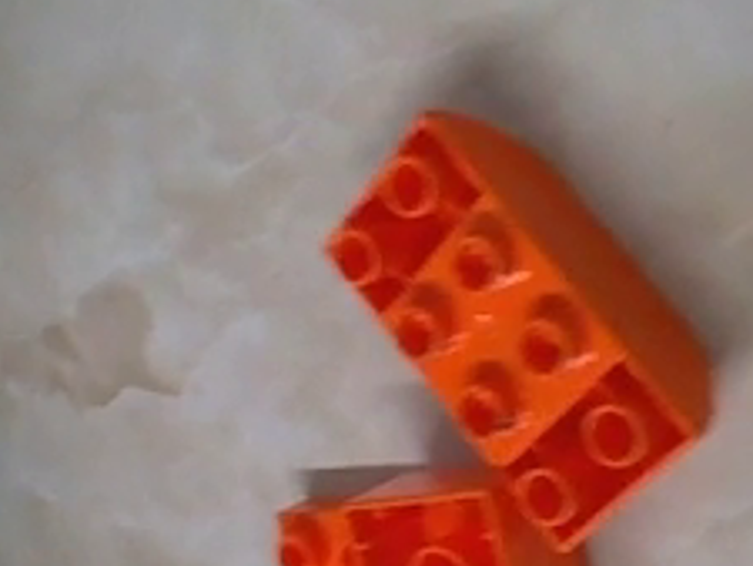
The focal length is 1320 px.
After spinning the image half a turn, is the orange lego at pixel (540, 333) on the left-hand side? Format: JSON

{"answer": "yes"}

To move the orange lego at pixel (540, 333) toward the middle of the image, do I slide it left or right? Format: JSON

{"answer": "left"}

